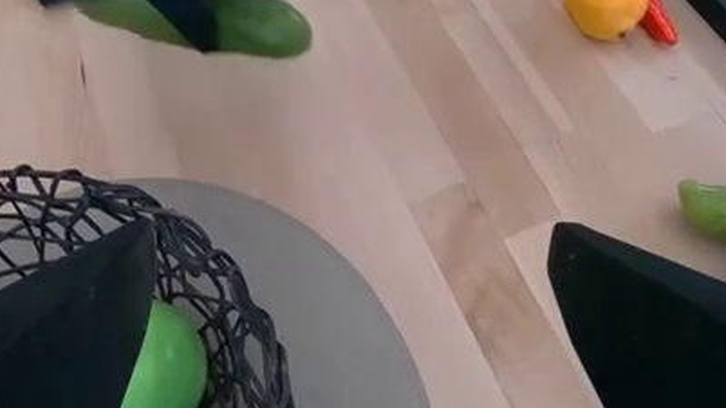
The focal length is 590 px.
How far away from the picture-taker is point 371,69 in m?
0.460

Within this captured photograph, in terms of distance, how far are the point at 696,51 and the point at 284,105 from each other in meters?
0.323

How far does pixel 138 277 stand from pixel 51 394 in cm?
3.2

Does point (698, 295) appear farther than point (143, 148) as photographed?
No

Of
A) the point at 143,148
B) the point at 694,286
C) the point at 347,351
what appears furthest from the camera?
the point at 143,148

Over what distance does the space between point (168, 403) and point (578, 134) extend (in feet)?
1.099

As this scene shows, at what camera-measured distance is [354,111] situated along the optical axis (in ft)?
1.459

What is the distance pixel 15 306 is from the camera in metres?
0.070

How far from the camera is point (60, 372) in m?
0.074

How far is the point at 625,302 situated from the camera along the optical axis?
0.092 meters

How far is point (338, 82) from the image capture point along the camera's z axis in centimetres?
45.4

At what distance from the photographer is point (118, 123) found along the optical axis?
0.427 m

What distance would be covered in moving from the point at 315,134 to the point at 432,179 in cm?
9.2

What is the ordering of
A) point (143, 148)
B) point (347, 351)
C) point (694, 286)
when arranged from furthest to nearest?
point (143, 148)
point (347, 351)
point (694, 286)

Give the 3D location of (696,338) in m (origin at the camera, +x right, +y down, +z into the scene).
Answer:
(0.041, 0.017, 0.080)

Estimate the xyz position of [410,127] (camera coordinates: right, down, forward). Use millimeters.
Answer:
(34, -58, 442)

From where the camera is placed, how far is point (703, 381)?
3.13 inches

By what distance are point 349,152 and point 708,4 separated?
31.0 centimetres

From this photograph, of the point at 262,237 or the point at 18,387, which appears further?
the point at 262,237

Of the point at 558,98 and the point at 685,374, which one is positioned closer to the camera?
the point at 685,374

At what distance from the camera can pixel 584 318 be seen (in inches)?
4.02

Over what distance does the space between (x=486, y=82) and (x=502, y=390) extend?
8.81 inches

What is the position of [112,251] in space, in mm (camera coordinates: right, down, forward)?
(-40, 8, 91)
